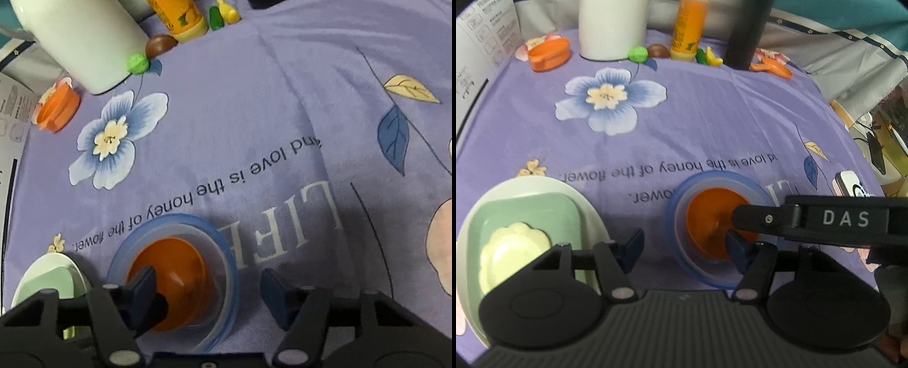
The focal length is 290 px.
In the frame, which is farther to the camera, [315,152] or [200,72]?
[200,72]

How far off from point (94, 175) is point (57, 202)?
0.264ft

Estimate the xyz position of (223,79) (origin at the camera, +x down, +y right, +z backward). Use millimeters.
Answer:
(-121, -2, -319)

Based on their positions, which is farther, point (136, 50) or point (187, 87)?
point (136, 50)

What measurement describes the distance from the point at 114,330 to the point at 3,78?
730 millimetres

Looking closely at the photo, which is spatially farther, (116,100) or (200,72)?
(116,100)

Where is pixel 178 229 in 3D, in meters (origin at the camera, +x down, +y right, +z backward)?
(0.027, -0.029, -0.169)

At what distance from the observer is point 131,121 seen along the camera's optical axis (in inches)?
14.14

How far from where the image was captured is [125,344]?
57mm

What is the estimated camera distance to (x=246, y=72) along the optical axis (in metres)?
0.309

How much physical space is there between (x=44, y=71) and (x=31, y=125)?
153mm

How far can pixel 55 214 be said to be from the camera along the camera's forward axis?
1.132 ft

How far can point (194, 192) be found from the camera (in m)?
0.258

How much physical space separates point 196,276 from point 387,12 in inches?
14.04

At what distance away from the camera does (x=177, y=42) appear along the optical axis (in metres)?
0.411

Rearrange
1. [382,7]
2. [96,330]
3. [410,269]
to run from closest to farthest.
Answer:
[96,330]
[410,269]
[382,7]

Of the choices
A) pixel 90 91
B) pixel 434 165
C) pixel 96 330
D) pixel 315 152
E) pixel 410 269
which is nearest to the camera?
pixel 96 330

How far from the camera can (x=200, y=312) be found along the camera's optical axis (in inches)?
5.74

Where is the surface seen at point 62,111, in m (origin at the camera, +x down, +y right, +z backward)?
(-0.134, -0.287, -0.440)

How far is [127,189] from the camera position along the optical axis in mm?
298

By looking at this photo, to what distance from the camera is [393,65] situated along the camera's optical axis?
0.749 ft

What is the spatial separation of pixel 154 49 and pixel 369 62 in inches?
12.39

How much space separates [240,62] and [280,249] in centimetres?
22.9
